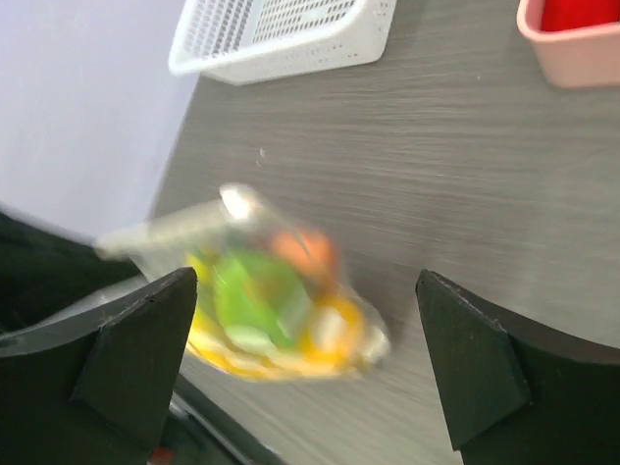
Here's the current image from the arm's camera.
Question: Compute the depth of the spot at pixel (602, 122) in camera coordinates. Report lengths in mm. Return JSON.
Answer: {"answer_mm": 304}

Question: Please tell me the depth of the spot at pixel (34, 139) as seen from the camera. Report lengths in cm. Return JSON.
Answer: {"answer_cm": 60.3}

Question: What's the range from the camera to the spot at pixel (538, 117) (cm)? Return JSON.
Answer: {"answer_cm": 33.5}

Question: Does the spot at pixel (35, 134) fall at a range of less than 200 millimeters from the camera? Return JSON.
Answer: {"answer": false}

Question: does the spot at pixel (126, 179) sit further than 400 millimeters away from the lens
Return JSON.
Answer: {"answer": true}

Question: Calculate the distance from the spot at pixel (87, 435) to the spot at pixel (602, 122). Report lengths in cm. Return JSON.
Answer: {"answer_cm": 38.3}

